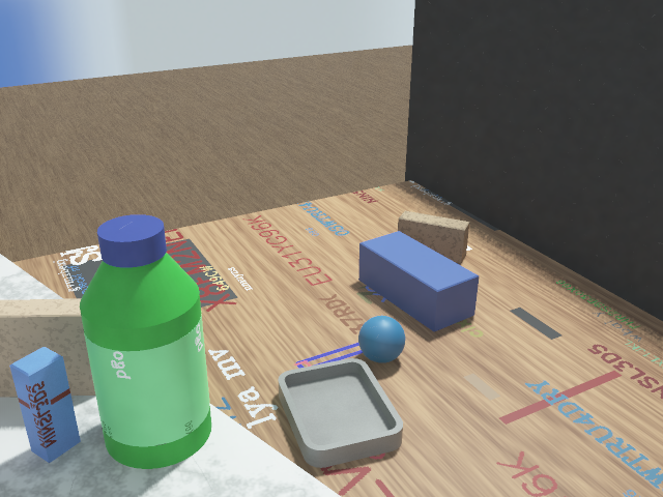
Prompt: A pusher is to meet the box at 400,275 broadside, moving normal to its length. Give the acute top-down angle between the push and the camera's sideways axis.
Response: approximately 34°

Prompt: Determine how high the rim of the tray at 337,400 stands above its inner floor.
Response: approximately 0.008 m

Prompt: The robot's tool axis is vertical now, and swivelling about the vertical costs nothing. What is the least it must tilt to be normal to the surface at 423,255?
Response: approximately 0°

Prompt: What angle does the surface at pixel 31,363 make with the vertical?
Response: approximately 90°

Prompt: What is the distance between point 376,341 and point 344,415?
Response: approximately 0.054 m

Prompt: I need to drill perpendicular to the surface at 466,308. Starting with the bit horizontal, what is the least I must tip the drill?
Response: approximately 0°

